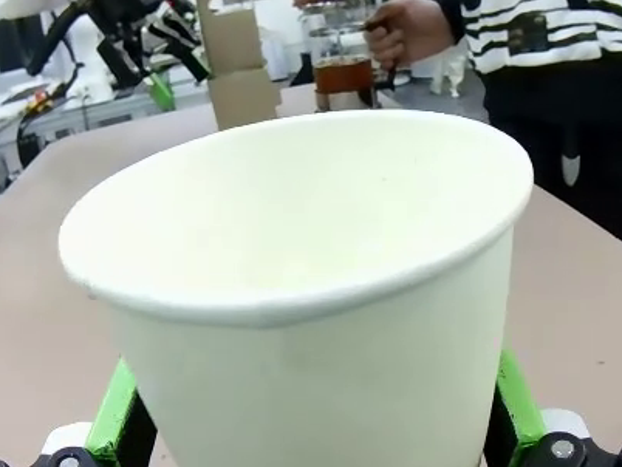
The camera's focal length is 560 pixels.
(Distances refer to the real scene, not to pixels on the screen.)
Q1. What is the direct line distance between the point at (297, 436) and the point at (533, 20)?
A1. Around 0.538 m.

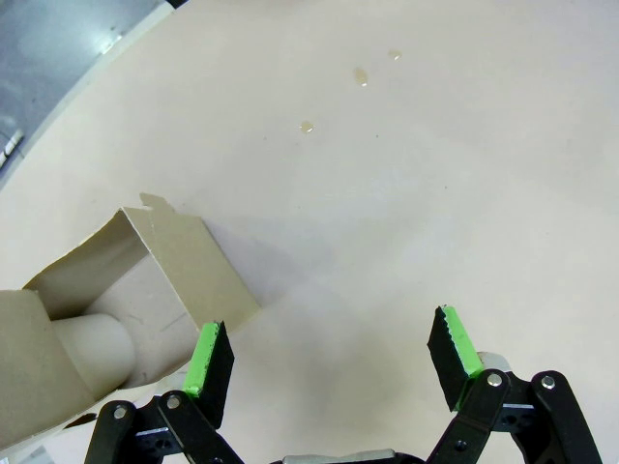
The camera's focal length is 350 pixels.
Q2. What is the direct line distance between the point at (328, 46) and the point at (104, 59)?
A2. Around 1.575 m.

